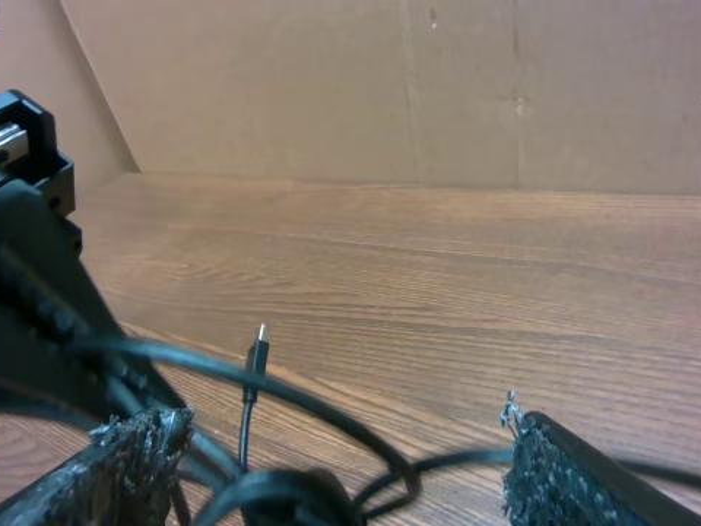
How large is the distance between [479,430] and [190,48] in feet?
2.40

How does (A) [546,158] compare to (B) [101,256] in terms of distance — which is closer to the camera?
(A) [546,158]

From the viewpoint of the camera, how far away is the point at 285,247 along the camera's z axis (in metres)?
0.66

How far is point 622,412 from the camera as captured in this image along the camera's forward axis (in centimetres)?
35.9

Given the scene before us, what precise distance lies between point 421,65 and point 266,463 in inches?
19.91

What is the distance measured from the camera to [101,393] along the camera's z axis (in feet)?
0.42

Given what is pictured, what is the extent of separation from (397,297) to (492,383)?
151mm

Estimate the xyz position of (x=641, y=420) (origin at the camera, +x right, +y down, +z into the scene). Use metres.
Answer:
(0.217, 0.117, 0.351)

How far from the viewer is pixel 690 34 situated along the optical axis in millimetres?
469

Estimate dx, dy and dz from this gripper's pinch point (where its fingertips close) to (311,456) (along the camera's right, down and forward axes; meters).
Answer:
(-0.032, 0.124, 0.294)

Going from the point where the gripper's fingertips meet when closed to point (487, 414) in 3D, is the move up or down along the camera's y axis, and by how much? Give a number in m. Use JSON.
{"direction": "down", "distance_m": 0.088}

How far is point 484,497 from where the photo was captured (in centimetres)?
33.2

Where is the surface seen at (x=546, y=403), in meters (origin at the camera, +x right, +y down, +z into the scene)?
(0.158, 0.113, 0.379)

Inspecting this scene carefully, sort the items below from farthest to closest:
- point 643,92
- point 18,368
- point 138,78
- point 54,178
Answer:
point 138,78, point 643,92, point 54,178, point 18,368

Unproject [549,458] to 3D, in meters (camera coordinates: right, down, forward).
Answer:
(0.034, 0.033, 0.080)

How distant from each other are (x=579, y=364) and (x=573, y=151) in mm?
304

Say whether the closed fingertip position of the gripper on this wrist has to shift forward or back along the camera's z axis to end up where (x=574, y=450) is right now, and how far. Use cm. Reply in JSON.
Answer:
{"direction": "back", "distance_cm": 2.0}

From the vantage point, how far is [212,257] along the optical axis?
67.9cm

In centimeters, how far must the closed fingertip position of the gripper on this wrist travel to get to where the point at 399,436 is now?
31.3

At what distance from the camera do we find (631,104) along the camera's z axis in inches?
20.79

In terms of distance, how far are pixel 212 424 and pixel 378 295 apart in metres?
0.22

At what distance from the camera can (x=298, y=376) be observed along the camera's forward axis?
461mm

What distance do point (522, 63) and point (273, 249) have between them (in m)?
0.39

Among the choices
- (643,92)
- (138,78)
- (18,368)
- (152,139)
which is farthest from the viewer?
(152,139)

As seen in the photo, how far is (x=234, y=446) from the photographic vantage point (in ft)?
1.36

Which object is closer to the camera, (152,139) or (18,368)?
(18,368)

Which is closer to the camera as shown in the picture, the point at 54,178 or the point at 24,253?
the point at 24,253
